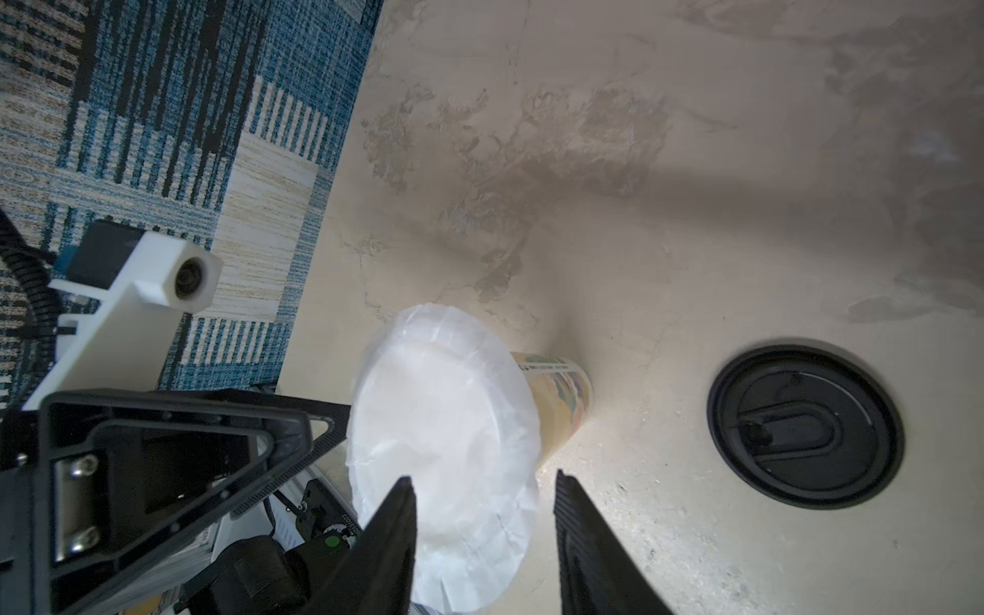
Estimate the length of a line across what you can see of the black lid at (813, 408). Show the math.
Actual size ≈ 8.9 cm
Opposite edges: (770, 496), (839, 357)
Apparent size = √((839 − 770)² + (496 − 357)²) = 155 px
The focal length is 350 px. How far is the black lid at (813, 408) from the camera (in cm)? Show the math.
Distance from the camera = focal length × actual size ÷ apparent size = 350 × 8.9 ÷ 155 = 20.1 cm
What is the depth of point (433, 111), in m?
0.411
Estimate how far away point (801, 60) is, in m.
0.230
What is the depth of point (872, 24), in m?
0.213
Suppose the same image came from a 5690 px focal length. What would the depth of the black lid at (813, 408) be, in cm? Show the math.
Distance from the camera = focal length × actual size ÷ apparent size = 5690 × 8.9 ÷ 155 = 326.7 cm
